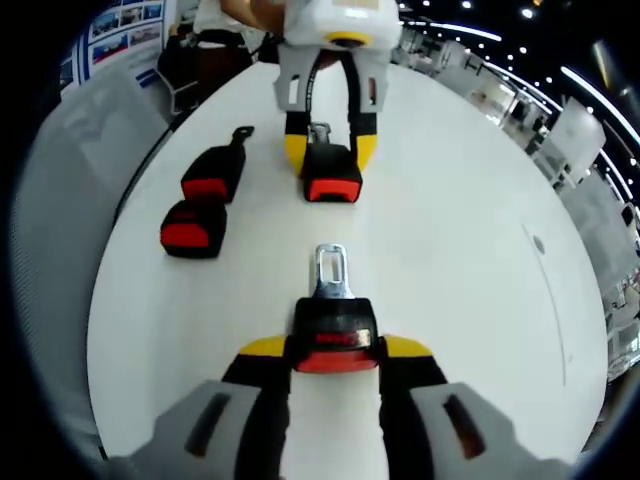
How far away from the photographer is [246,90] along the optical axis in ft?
1.191

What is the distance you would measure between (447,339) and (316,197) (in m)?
0.165

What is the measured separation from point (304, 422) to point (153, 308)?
5.43 inches

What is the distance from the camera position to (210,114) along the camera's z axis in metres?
0.286

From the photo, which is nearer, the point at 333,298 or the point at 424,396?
the point at 424,396

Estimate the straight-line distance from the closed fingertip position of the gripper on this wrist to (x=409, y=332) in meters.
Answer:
0.059

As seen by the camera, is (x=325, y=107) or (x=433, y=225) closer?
(x=433, y=225)

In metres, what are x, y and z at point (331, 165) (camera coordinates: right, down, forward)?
(0.004, -0.071, 0.180)

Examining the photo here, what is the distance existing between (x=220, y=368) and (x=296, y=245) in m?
0.109

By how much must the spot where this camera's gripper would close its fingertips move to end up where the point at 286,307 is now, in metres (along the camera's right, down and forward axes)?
(-0.031, -0.019, 0.014)

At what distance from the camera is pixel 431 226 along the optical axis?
0.198 m

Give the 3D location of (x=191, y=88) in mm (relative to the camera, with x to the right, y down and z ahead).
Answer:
(-929, -1078, 925)

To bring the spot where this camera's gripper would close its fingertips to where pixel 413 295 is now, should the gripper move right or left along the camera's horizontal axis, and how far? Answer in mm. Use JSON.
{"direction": "right", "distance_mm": 65}

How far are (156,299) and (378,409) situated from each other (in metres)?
0.182

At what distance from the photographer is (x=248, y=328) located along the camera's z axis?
0.127m

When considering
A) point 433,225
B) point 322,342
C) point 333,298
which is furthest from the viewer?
point 433,225

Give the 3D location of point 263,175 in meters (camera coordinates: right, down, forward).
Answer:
(-0.065, -0.072, 0.205)

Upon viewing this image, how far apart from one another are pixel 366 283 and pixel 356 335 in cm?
5.3

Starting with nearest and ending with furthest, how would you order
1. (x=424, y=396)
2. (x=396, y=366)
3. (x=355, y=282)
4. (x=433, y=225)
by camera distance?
(x=424, y=396) → (x=396, y=366) → (x=355, y=282) → (x=433, y=225)

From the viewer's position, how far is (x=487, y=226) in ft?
0.712

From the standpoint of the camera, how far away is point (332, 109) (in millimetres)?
324

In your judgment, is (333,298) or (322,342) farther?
(333,298)

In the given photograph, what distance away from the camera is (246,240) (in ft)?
0.533

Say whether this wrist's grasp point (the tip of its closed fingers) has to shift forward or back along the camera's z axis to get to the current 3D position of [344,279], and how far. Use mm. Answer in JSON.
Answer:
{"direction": "forward", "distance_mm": 21}

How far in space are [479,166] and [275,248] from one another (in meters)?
0.395

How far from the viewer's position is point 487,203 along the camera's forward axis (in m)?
0.245

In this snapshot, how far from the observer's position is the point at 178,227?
127mm
